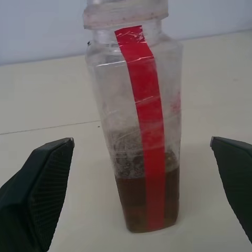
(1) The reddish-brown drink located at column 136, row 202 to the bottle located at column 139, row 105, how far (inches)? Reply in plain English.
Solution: Straight-line distance, the reddish-brown drink located at column 136, row 202 to the bottle located at column 139, row 105: 2.8 in.
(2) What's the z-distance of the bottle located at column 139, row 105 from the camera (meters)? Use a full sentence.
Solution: The z-distance from the camera to the bottle located at column 139, row 105 is 0.098 m.
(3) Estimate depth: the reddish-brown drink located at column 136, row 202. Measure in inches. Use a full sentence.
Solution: Relative to the camera, the reddish-brown drink located at column 136, row 202 sits at a depth of 5.3 in.
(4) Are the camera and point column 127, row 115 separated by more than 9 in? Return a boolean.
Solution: false
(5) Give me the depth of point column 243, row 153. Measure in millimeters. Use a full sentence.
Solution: The estimated depth of point column 243, row 153 from the camera is 75 mm.
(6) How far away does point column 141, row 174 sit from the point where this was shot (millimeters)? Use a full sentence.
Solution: Looking through the camera, point column 141, row 174 is about 123 mm away.
